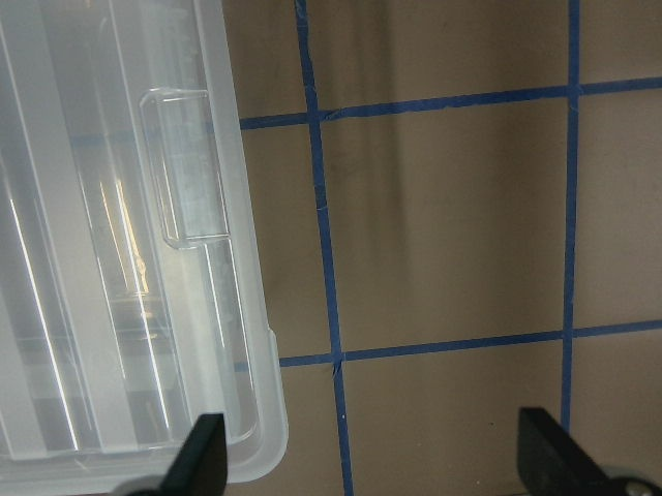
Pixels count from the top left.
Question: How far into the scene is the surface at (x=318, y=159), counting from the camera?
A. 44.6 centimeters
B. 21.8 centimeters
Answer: A.

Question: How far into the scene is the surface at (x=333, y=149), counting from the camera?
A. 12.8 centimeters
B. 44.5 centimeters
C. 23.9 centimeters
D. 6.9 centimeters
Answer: B.

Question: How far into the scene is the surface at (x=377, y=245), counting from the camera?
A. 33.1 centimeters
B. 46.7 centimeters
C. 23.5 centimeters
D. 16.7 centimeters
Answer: B.

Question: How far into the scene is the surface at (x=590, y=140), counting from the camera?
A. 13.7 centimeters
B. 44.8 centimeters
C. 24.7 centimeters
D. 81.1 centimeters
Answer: B.

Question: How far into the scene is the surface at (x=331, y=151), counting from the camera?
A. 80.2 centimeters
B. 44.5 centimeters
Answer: B.

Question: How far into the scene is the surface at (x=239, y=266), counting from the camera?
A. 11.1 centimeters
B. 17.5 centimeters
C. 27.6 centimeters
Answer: C.

